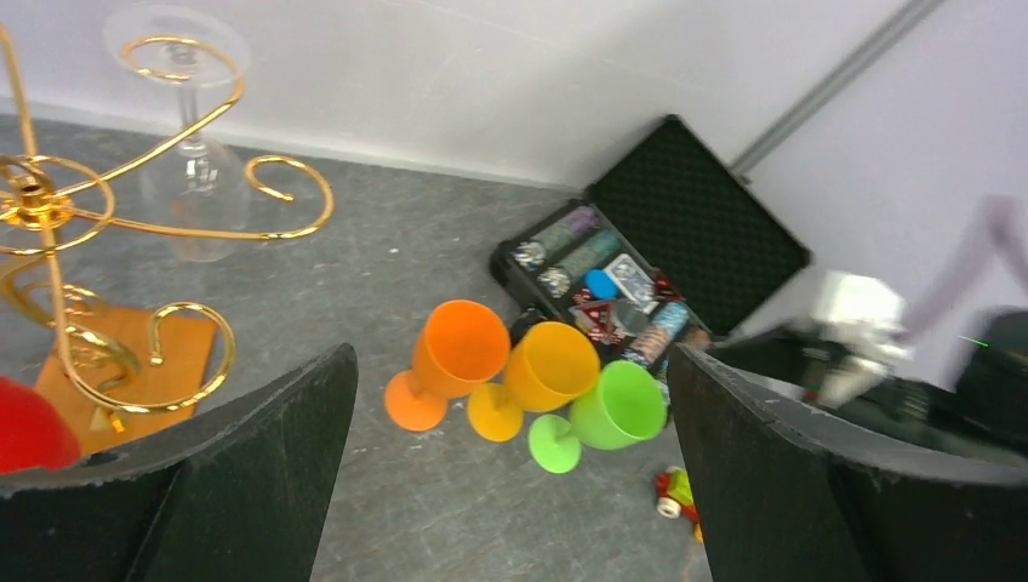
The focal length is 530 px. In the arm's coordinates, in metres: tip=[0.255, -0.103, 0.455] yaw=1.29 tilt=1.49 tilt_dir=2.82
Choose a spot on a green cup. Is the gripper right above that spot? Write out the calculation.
Green cup: pixel (626, 409)
Going straight down, the gripper lands at: (314, 559)
Gap right in the picture ≈ 0.280 m
Gap up in the picture ≈ 0.145 m
Picture right, in the arm's axes = (cos(yaw), sin(yaw)) = (cos(1.29), sin(1.29)) = (0.277, 0.961)
Picture up, in the arm's axes = (-sin(yaw), cos(yaw)) = (-0.961, 0.277)
Move = gap right × picture right + gap up × picture up = 0.280 × (0.277, 0.961) + 0.145 × (-0.961, 0.277) = (-0.062, 0.309) m
New position = tip + move = (0.255, -0.103) + (-0.062, 0.309) = (0.193, 0.206) m
Distance to move = √((-0.062)² + 0.309²) = 0.315 m
Lined up (within 0.02 m)? 0.315 ≥ 0.02, so no
